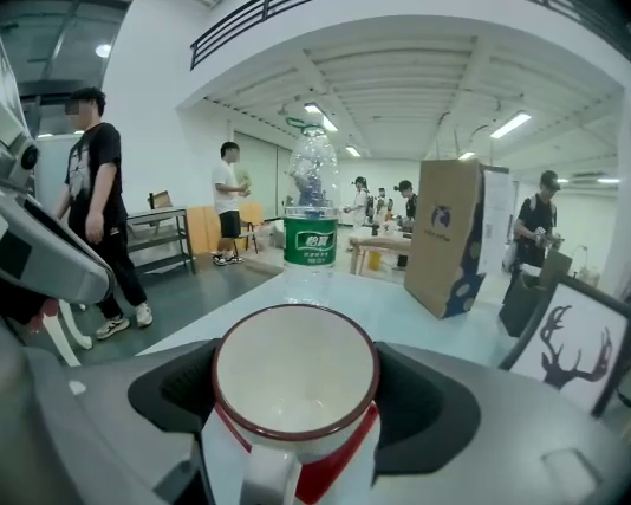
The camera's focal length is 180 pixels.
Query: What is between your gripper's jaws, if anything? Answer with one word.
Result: Mug
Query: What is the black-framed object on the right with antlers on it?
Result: It is a framed picture of a deer's head in silhouette.
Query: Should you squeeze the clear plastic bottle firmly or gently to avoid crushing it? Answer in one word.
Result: Gently
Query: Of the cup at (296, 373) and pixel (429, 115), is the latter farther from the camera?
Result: Yes.
